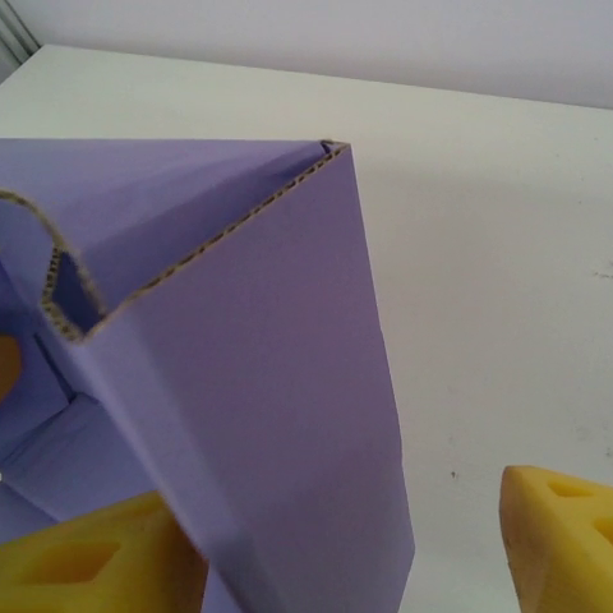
[request] For the paper box at (x=249, y=332), what's the left/right correction for the gripper, in metres?
[reply] left by 0.013 m
[request] Where along the depth axis is the paper box at (x=249, y=332), counting from the camera, in metres?
[reply] 0.066 m
[request] Up or down relative to the camera picture to get the arm pointing at the paper box at (x=249, y=332)?
[reply] up
